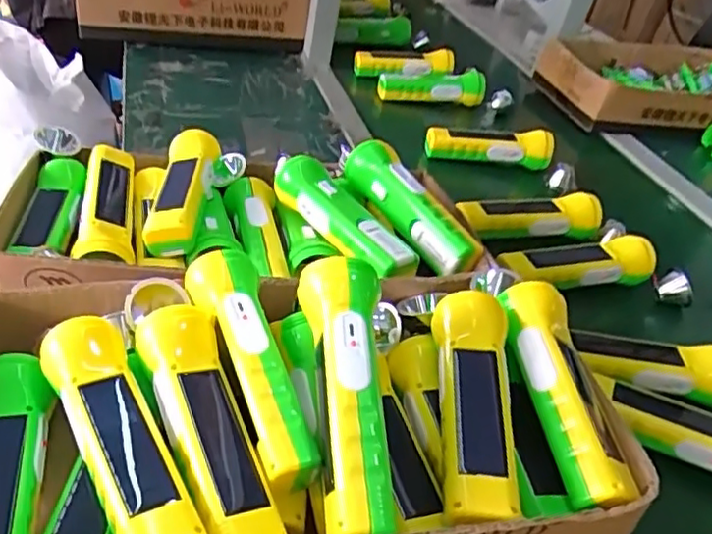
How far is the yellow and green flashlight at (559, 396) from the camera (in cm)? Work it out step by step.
Endpoints: (520, 282), (607, 507)
True span ≈ 16.5 cm
Apparent span = √((607 - 520)² + (507 - 282)²) = 241 px
Focal length ≈ 650 px
Depth = focal length · true span / apparent span = 650 · 16.5 / 241 = 44.5 cm
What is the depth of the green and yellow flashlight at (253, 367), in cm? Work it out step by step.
Endpoints: (207, 252), (308, 485)
True span ≈ 16.5 cm
Apparent span = √((308 - 207)² + (485 - 252)²) = 254 px
Depth = focal length · true span / apparent span = 650 · 16.5 / 254 = 42.2 cm
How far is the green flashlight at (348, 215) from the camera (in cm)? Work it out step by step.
Endpoints: (279, 158), (404, 274)
True span ≈ 15.8 cm
Apparent span = √((404 - 279)² + (274 - 158)²) = 171 px
Depth = focal length · true span / apparent span = 650 · 15.8 / 171 = 60.1 cm
